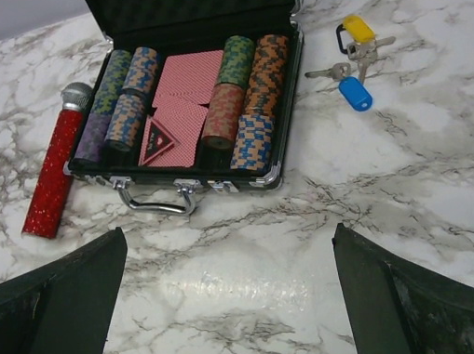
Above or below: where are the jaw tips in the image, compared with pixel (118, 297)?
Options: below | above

above

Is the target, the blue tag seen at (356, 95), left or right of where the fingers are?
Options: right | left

right

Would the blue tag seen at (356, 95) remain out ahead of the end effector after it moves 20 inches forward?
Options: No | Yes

No

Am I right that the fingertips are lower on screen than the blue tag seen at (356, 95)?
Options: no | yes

yes

